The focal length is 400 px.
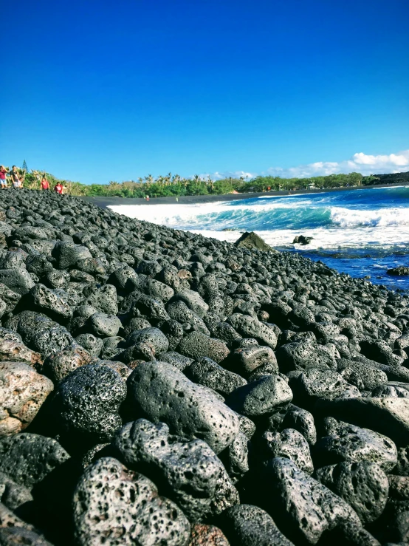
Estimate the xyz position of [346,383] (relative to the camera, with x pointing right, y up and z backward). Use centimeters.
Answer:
(139, -108, -389)

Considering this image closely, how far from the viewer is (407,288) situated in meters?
11.3

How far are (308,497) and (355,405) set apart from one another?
1.17 metres

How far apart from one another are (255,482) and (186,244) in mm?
9584

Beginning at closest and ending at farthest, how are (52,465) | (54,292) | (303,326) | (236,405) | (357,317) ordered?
1. (52,465)
2. (236,405)
3. (54,292)
4. (303,326)
5. (357,317)

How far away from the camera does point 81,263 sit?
637 cm

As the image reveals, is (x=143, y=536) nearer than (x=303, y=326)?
Yes

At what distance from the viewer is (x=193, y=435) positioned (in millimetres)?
2621

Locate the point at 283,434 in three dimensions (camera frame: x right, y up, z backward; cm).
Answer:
(60, -122, -300)

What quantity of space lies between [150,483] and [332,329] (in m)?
4.18

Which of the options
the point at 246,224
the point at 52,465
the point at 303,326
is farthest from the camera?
the point at 246,224

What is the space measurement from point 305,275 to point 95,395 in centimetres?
890

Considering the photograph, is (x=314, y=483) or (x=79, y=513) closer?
(x=79, y=513)

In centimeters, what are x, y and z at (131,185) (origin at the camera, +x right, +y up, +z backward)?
(-1392, 1682, -7625)

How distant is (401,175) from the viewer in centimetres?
7456

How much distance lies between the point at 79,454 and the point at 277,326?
368cm

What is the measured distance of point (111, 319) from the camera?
15.3ft

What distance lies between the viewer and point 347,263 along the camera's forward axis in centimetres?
1474

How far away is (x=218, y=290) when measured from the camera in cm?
666

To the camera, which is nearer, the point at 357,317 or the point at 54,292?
the point at 54,292

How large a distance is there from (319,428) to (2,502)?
239 centimetres

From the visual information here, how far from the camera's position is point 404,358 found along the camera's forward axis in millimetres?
5562

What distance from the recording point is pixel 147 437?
2.36 metres
